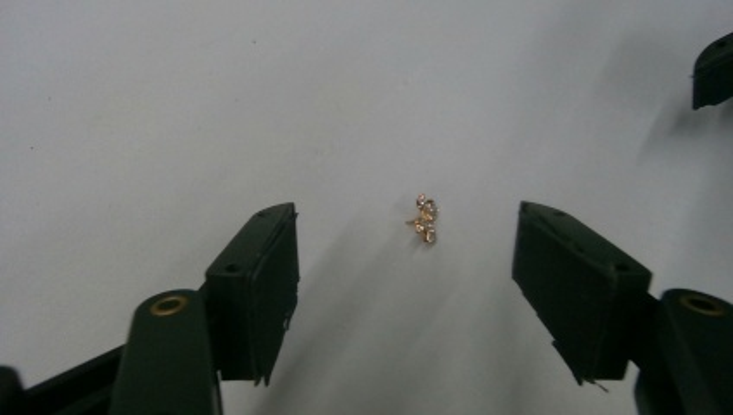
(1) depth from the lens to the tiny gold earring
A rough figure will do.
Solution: It's 14 centimeters away.
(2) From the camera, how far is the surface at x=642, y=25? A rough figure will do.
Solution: The depth is 19 centimeters.
